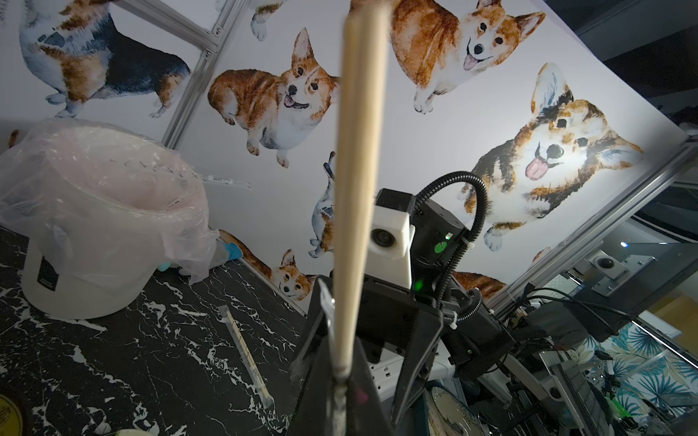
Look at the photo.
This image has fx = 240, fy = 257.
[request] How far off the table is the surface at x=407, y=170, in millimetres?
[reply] 491
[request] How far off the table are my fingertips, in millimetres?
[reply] 427
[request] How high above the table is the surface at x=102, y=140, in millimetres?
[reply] 233
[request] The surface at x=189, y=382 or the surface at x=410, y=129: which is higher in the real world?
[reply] surface at x=410, y=129
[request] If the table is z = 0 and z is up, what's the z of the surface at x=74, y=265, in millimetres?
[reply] 173
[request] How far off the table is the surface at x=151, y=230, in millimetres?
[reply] 231
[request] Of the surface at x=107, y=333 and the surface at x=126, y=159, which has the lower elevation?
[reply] surface at x=107, y=333
